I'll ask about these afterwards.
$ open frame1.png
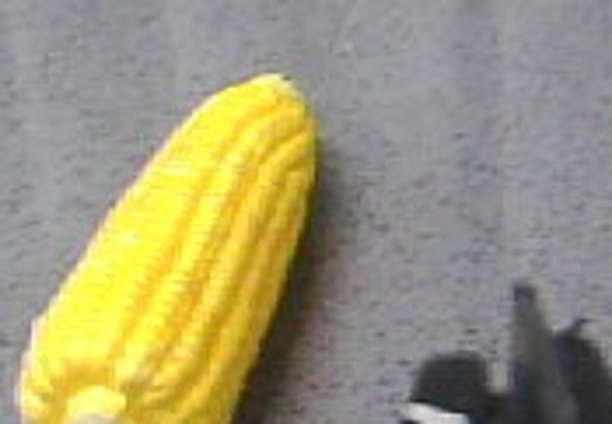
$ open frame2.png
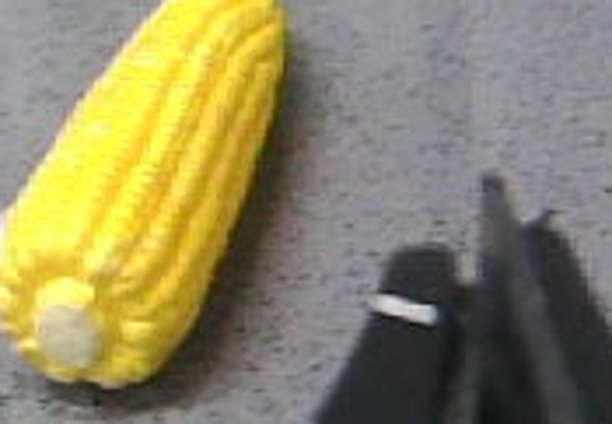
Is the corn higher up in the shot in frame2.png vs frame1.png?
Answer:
yes
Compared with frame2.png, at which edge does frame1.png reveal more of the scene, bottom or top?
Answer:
top
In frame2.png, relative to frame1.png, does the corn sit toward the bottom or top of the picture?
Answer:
top
